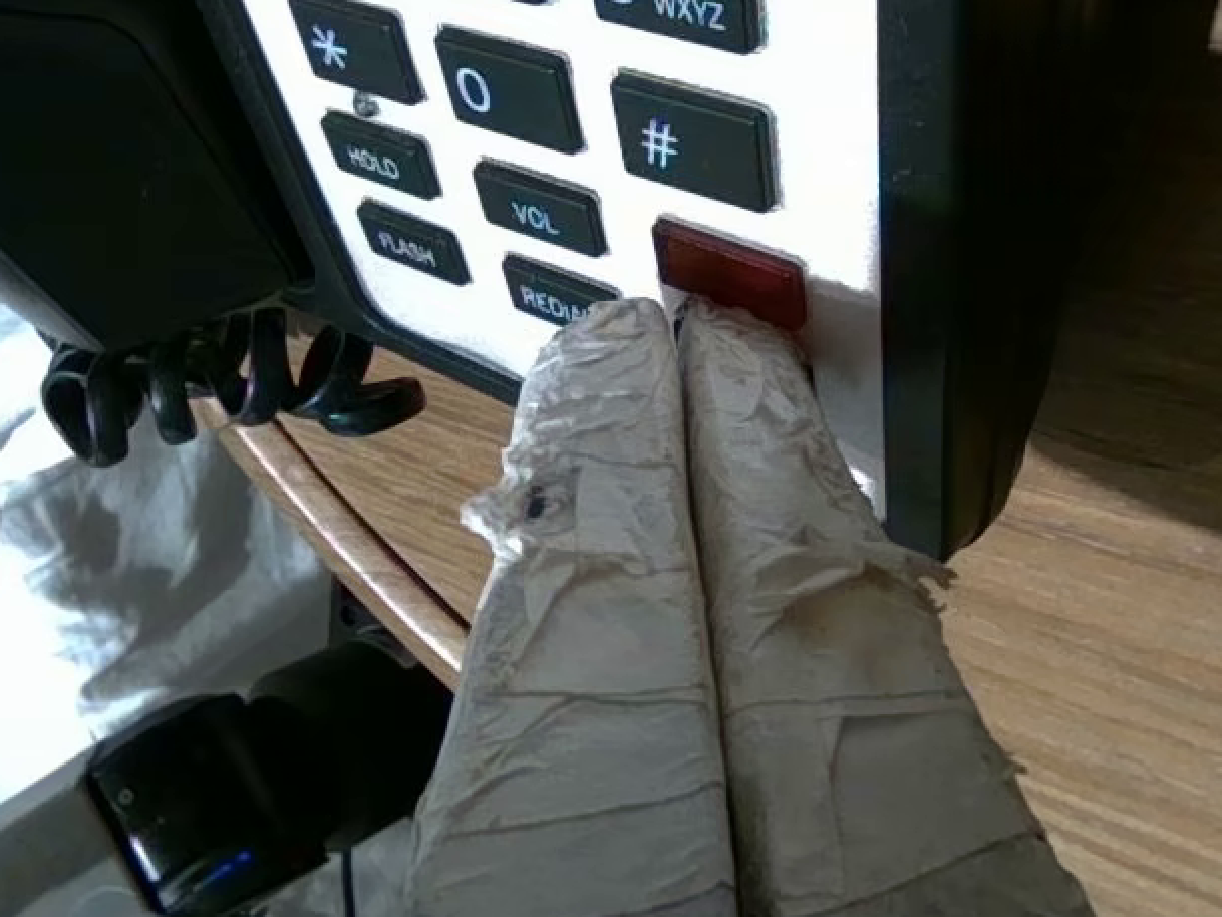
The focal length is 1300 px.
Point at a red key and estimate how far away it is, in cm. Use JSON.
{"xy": [731, 273], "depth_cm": 11.9}
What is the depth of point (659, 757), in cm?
7.6
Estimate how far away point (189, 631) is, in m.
0.712
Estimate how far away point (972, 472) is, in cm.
12.2
